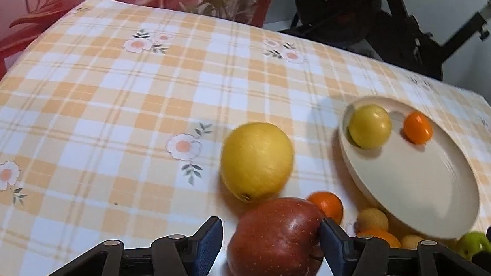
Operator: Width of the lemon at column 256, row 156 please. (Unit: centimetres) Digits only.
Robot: 5.4
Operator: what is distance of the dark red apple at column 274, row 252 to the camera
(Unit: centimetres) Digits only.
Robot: 14.1
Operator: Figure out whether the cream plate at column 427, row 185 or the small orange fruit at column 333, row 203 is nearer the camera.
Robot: small orange fruit
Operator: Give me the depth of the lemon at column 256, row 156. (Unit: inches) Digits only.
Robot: 8.0
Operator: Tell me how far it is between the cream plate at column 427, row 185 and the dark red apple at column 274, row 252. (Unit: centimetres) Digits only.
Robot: 24.3
